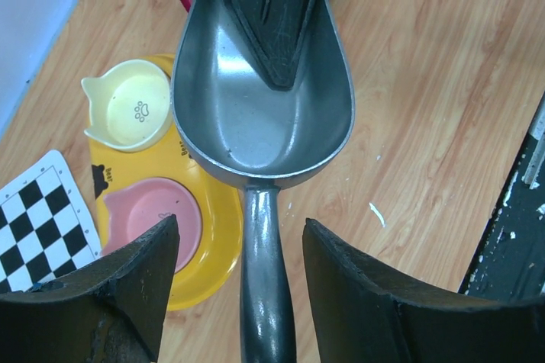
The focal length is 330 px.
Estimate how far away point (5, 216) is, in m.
0.523
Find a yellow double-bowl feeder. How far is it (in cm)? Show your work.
Position in the image: (153, 184)
Endpoints: (137, 59), (187, 307)
Apparent size = √((187 - 137)² + (307 - 59)²) = 253 px
True size ≈ 34.2 cm
Depth = focal length × true size / apparent size = 330 × 34.2 / 253 = 44.6 cm
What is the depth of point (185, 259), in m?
0.398
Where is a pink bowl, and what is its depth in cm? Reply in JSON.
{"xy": [139, 205], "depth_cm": 45.1}
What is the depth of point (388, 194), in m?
0.402
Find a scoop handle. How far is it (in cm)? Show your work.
Position in the image: (267, 328)
Endpoints: (242, 276), (286, 276)
Apparent size = 286 - 242 = 44 px
True size ≈ 1.7 cm
Depth = focal length × true size / apparent size = 330 × 1.7 / 44 = 12.8 cm
